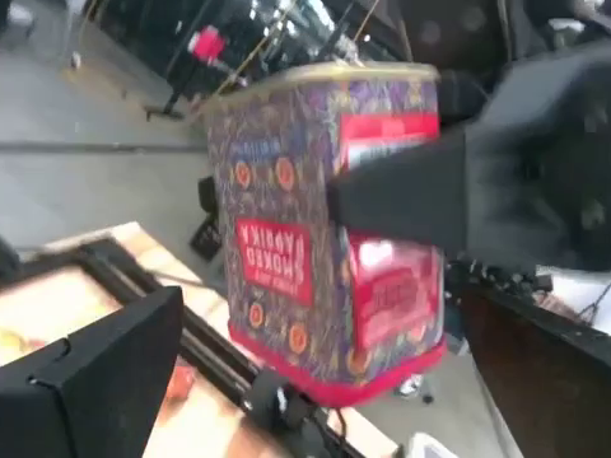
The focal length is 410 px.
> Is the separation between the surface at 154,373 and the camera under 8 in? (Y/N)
Y
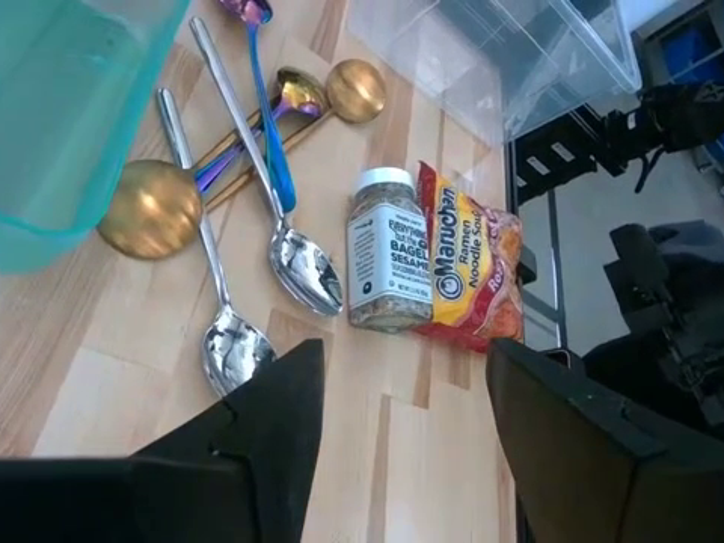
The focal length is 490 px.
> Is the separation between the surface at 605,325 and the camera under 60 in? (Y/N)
N
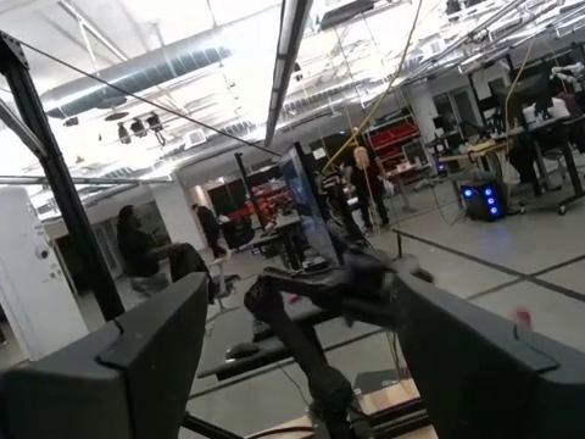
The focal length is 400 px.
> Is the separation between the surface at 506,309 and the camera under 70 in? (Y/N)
N
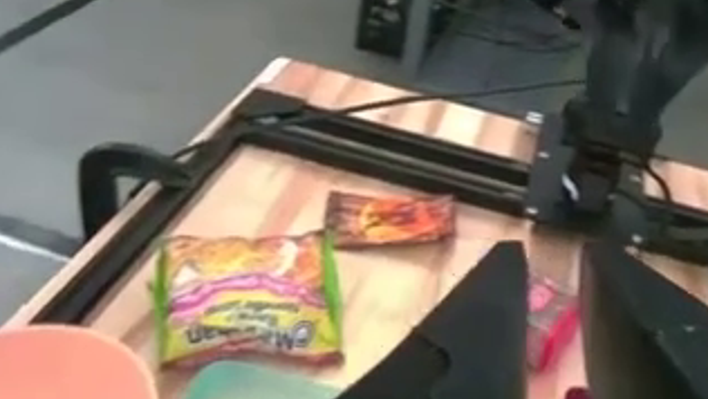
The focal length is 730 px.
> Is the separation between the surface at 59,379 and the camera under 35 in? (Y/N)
Y
